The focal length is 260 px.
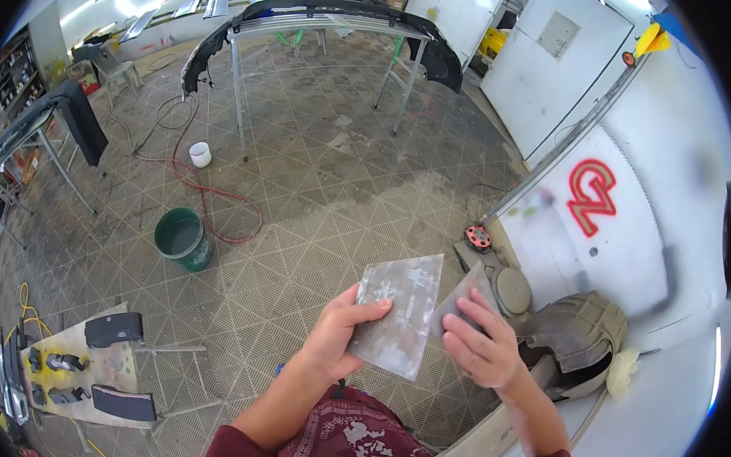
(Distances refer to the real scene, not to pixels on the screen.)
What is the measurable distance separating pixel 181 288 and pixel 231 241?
468 millimetres

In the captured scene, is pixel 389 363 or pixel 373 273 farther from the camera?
pixel 373 273

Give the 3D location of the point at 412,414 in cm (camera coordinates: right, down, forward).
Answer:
(30.0, 110.2, 123.1)

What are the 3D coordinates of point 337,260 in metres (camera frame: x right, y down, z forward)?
(-0.175, 0.199, 1.601)

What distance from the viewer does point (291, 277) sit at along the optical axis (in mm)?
1482

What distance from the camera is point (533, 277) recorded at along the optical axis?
1.515 m

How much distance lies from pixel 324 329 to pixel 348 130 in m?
2.179

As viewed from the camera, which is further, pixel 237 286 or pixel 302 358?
pixel 237 286

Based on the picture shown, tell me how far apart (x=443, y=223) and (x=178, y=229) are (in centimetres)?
182.6

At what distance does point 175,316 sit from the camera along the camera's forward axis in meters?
1.208

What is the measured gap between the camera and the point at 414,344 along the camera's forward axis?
235 mm

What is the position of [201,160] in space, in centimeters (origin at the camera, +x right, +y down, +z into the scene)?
(-120.7, -52.2, 159.6)

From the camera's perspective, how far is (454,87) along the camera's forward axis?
1.803m

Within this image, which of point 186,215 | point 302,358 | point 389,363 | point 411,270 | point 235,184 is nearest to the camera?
point 389,363

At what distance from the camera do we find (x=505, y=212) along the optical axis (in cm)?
174.0

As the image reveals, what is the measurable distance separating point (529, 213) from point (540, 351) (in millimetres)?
898

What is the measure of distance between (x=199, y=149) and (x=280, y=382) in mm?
1925

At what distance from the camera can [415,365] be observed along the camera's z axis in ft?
0.716

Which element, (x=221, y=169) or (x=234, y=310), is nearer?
(x=234, y=310)

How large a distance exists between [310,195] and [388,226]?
0.588 metres

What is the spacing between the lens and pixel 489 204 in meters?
2.188

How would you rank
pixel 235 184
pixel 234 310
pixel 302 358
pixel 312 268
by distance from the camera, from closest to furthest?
pixel 302 358 < pixel 234 310 < pixel 312 268 < pixel 235 184

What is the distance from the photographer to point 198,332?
1.201m
